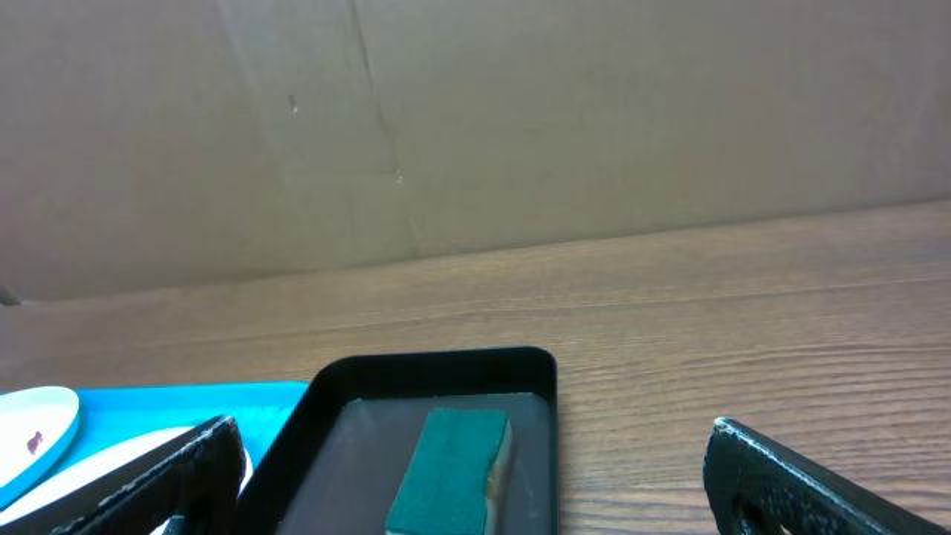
To aim at the black tray at pixel (x=321, y=489), where should the TCP go, across and up or down? A rough figure will do. Jog 4 inches left and 8 inches down.
How much approach distance remains between the fingertips and the black tray at pixel (x=321, y=489)? A rough figure will do. Roughly 6 inches ahead of the tips.
Across and up/down, how far is the green sponge at pixel (x=450, y=489) from where the TCP is pointing? A rough figure will do. Slide 0 inches left and 6 inches down.
Forward distance along the gripper's pointing direction, fingertips to the green sponge at pixel (x=450, y=489)? A rough figure will do. Roughly 5 inches ahead of the tips.
